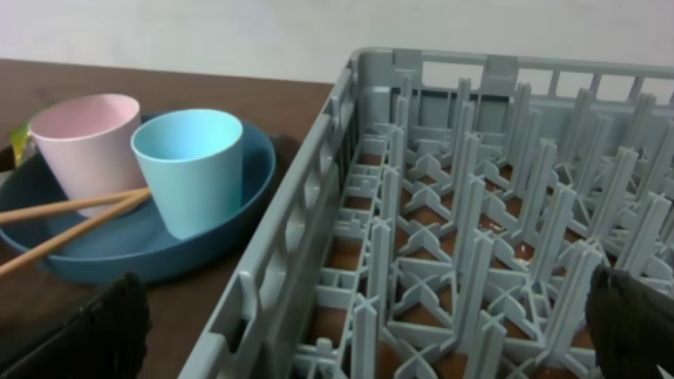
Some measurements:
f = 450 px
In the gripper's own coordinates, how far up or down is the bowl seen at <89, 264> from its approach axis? down by 4.2 inches
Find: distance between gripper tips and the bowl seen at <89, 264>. roughly 9.5 inches
